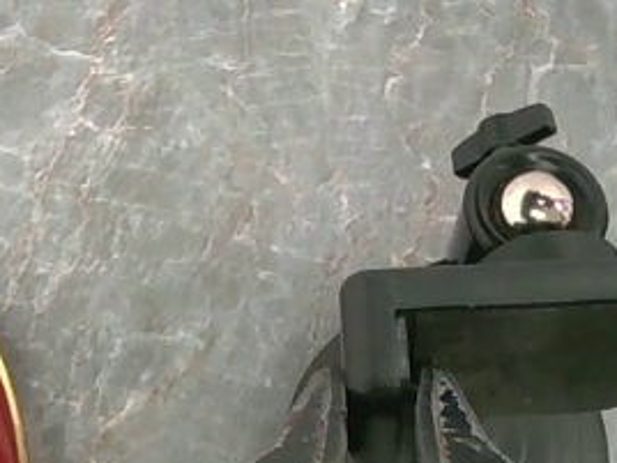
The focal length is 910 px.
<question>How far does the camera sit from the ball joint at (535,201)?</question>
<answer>Somewhere near 0.164 m.</answer>
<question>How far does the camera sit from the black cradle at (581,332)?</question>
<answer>Somewhere near 0.143 m.</answer>
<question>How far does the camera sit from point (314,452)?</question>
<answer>Somewhere near 0.105 m.</answer>
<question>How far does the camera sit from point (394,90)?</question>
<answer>Somewhere near 0.391 m.</answer>
